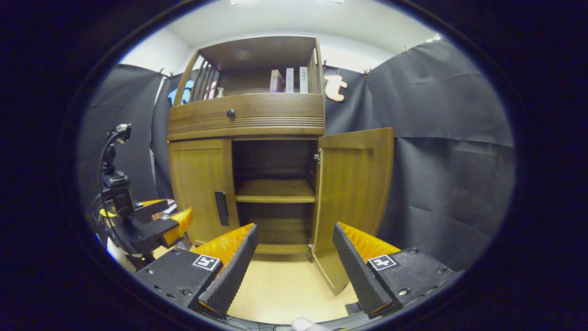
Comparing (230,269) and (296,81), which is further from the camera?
(296,81)

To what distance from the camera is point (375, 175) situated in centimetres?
20.1

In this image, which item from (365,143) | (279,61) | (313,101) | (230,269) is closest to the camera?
(230,269)

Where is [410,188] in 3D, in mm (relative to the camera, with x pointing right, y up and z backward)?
(780, -149, -757)

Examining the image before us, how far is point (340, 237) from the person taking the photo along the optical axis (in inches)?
4.74

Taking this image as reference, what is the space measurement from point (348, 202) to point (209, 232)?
1.799ft

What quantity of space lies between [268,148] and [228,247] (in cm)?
73.3

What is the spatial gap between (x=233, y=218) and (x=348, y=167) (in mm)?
432

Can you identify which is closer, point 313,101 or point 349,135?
point 349,135

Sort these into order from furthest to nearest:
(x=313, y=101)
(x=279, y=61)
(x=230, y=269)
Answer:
(x=279, y=61) > (x=313, y=101) > (x=230, y=269)

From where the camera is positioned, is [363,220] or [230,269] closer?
[230,269]

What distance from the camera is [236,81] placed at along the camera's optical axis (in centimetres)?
70.5

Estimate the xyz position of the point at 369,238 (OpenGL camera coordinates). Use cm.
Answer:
(6.3, -6.7, -10.1)

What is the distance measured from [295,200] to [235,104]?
408mm

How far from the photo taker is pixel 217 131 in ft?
1.307

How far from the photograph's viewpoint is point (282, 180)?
73.0cm

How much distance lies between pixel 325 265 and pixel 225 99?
2.307 ft

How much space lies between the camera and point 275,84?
594 mm

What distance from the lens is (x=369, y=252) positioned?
0.082 metres

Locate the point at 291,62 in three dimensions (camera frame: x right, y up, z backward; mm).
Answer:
(-18, 686, -623)

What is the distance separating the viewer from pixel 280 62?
627mm

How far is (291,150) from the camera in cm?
80.2

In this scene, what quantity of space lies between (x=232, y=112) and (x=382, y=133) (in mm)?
400
